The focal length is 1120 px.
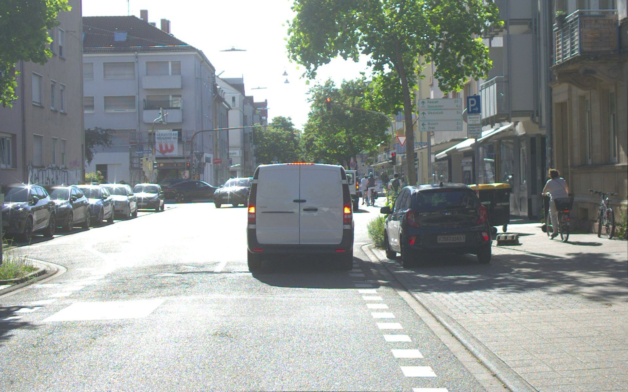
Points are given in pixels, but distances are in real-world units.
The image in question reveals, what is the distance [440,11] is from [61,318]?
17332 millimetres

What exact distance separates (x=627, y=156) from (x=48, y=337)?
60.1ft

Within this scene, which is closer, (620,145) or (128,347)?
(128,347)

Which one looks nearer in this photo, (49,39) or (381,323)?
(381,323)

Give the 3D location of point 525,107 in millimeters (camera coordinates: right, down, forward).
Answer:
(6480, -2549, 33956)

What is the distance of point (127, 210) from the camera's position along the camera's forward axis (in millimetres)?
47250

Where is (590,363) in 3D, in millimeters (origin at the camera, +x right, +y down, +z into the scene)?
(2327, 1421, 9362)

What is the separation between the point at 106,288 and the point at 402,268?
19.3 feet

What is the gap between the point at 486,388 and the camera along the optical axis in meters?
8.59

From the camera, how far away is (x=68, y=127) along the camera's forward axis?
5495cm

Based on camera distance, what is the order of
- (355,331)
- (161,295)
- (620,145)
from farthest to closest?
1. (620,145)
2. (161,295)
3. (355,331)

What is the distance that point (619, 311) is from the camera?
42.2 ft

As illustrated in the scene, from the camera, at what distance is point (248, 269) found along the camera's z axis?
65.7 ft

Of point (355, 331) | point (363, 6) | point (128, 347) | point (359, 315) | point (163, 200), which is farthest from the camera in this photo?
point (163, 200)

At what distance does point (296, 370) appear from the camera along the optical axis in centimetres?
923

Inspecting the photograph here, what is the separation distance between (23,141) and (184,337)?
3711cm

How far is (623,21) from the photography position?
25.1m

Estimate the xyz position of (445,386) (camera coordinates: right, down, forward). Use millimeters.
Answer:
(1016, 1477, 8536)

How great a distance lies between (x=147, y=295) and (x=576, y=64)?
46.1 ft

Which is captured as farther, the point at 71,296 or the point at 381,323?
the point at 71,296

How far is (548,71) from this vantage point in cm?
3389

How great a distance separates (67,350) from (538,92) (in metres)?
25.5

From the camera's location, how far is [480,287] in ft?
53.9
